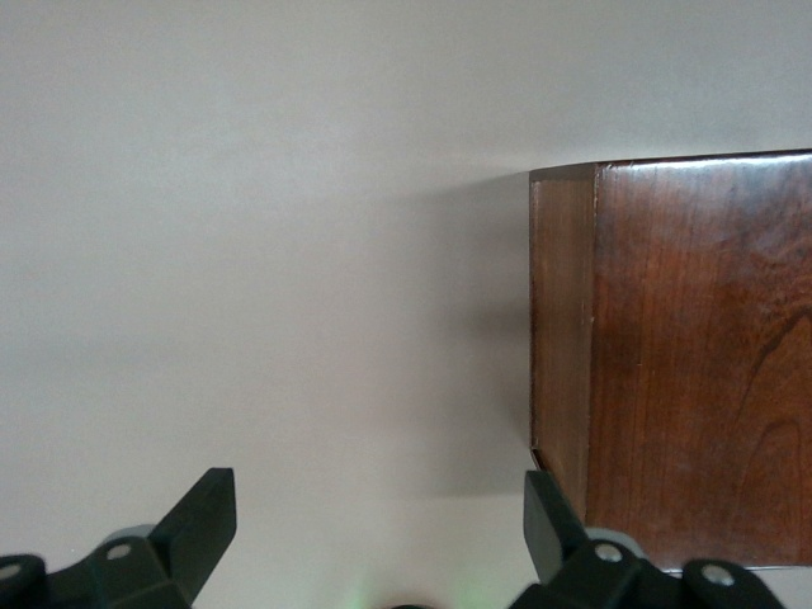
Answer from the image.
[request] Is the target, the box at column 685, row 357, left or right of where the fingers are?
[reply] Right.
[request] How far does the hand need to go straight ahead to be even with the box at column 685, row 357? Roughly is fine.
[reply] Around 209 mm.
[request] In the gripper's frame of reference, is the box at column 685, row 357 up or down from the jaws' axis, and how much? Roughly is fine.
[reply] Up 8 mm.
